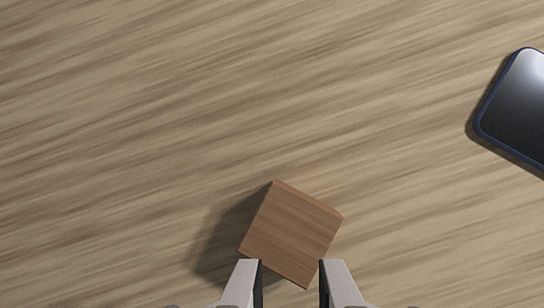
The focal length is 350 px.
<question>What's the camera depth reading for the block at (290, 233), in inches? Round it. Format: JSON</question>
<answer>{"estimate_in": 9}</answer>
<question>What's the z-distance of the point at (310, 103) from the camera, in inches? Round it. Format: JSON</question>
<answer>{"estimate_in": 11}</answer>
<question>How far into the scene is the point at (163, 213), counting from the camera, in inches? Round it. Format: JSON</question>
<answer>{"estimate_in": 11}</answer>
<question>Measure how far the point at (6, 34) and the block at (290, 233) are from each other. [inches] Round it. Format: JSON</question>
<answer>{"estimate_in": 11}</answer>
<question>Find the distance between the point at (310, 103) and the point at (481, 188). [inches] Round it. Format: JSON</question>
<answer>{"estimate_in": 6}</answer>
